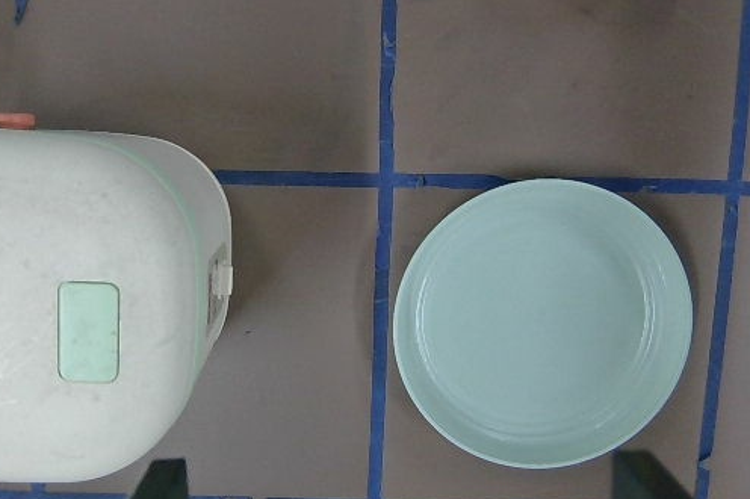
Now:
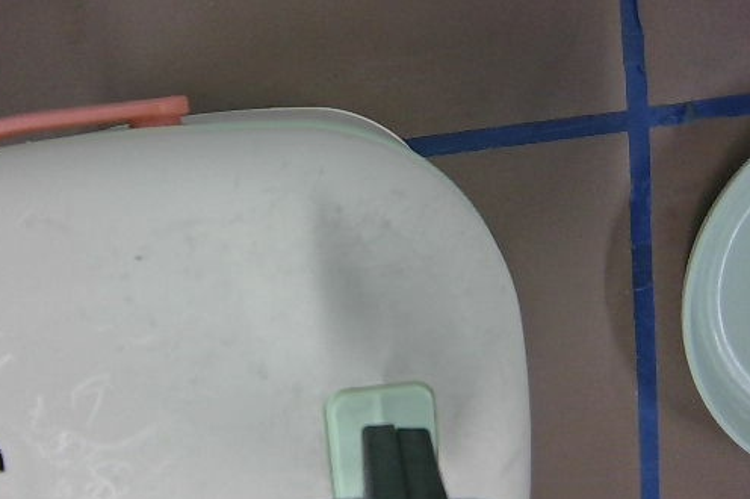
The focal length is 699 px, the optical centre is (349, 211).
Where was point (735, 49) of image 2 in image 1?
[455, 142]
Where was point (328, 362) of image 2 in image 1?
[63, 263]
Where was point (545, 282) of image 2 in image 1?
[311, 286]
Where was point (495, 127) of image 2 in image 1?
[286, 171]
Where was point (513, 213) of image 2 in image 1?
[293, 234]
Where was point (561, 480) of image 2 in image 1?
[311, 437]
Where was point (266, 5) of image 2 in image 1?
[139, 65]
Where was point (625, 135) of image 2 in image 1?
[376, 190]
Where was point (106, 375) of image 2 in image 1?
out of view
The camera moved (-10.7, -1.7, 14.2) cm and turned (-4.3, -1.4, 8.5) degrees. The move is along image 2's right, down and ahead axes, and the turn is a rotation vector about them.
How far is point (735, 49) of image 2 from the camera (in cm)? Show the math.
Same point in image 1: (455, 142)
Lens distortion: small
With the camera's turn undone = (455, 142) rotated by (4.3, 1.4, -8.5) degrees = (458, 72)
Shift in x = 458 - 735 = -277 px
Pixels from centre = 458 - 349 = 109 px
Depth = (focal length × move right - pixels from centre × move ahead) / shift = (699 × (-10.7) - 109 × 14.2) / (-277) = (-7479.3 - 1547.8) / (-277) = -9027.1 / (-277) = 32.6 cm
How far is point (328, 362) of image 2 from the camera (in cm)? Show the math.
Same point in image 1: (63, 263)
Lens distortion: small
With the camera's turn undone = (63, 263) rotated by (4.3, 1.4, -8.5) degrees = (91, 250)
Shift in x = 91 - 328 = -237 px
Pixels from centre = 91 - 349 = -258 px
Depth = (focal length × move right - pixels from centre × move ahead) / shift = (699 × (-10.7) - (-258) × 14.2) / (-237) = (-7479.3 - (-3663.6)) / (-237) = -3815.7 / (-237) = 16.1 cm
